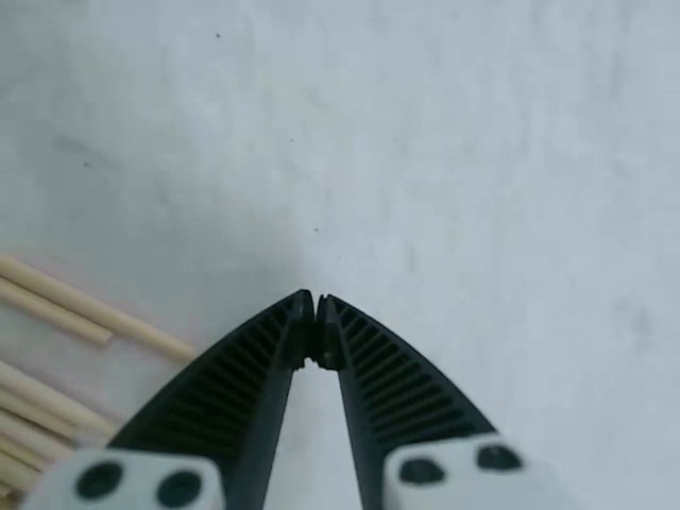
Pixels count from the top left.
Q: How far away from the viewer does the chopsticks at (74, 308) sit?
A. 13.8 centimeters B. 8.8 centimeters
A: A
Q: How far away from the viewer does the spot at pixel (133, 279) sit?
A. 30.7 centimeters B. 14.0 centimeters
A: B
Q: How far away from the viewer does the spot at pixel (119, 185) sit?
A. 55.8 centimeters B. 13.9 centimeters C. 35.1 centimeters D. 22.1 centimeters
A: B
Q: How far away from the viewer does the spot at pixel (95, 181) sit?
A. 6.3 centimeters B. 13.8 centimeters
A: B
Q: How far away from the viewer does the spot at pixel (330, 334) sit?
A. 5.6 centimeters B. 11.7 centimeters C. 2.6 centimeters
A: B
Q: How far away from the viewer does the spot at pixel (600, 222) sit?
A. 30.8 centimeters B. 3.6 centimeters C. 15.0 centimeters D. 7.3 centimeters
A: C
